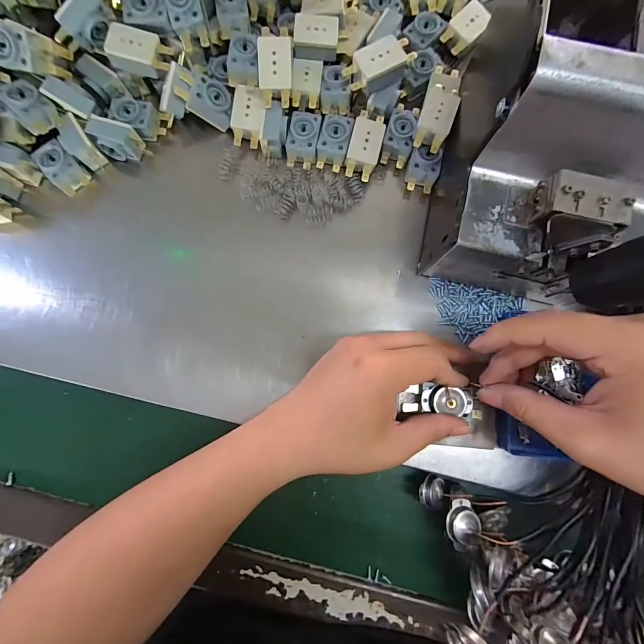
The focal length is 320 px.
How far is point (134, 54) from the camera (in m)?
0.261
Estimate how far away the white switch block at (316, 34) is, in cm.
28.2
